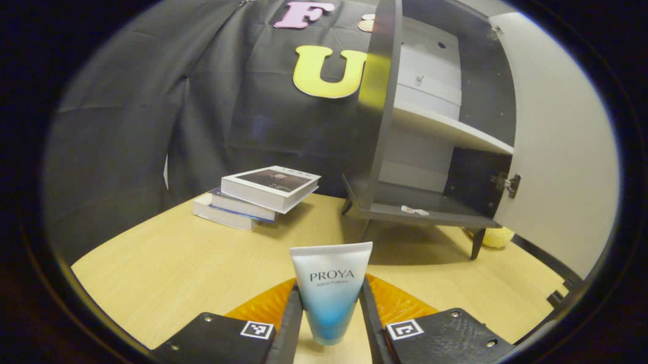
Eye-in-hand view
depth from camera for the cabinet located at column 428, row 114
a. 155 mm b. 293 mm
b. 293 mm

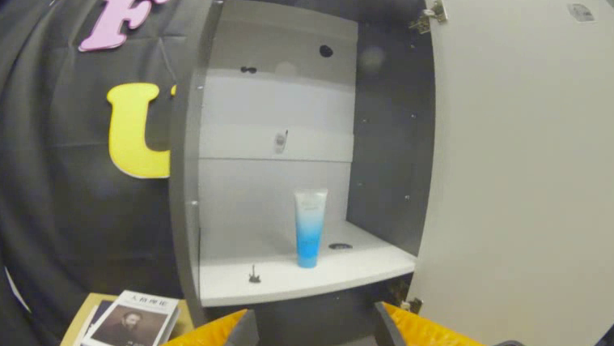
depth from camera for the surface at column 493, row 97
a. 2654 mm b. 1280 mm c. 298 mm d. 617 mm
c. 298 mm

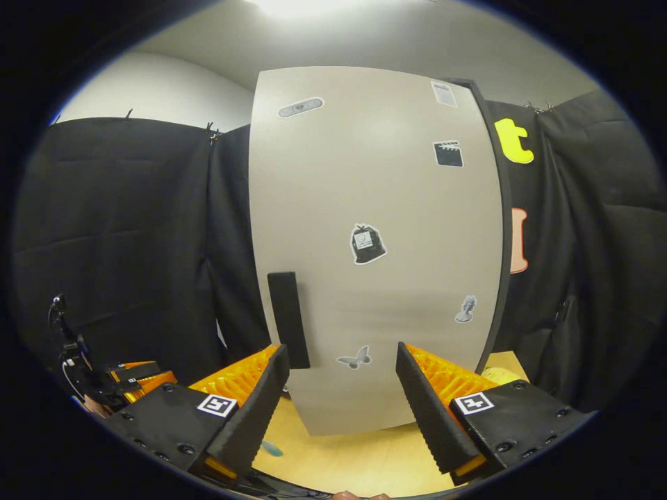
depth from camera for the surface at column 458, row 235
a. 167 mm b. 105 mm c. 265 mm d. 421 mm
c. 265 mm

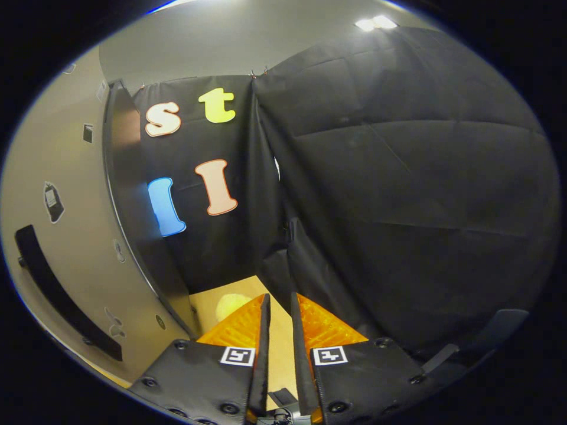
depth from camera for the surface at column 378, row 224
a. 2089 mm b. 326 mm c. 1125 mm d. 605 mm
d. 605 mm

